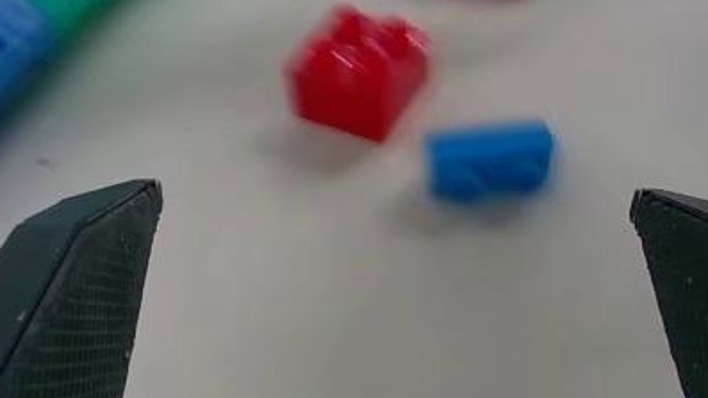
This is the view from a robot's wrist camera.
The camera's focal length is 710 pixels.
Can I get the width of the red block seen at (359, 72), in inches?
About 1.4 in.
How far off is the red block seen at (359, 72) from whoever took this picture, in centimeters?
About 19.7 cm.
